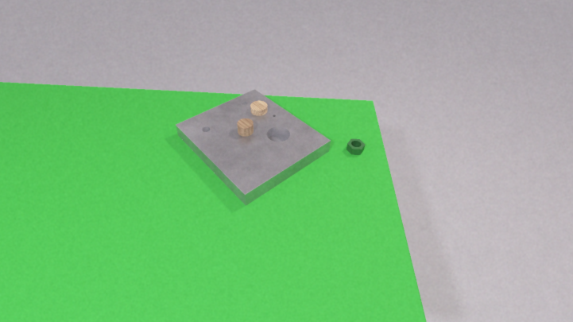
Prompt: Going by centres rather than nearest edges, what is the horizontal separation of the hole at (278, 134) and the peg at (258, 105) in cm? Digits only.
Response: 7.5

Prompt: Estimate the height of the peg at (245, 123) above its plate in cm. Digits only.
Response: 1.7

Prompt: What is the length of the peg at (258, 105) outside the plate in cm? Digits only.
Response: 1.2

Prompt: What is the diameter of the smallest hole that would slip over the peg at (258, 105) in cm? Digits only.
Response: 3.1

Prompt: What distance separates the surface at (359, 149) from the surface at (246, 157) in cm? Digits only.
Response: 18.7

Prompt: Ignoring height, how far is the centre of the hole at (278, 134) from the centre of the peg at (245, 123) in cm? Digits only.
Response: 5.6

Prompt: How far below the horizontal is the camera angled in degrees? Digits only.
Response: 45

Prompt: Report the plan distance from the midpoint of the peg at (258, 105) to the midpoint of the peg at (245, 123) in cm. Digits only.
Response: 6.2

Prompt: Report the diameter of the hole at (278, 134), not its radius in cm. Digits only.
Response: 3.9

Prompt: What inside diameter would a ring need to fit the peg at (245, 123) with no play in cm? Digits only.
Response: 2.7

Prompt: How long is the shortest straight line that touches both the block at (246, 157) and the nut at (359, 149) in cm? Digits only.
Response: 3.0

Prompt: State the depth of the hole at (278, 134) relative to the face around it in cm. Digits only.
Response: 1.7

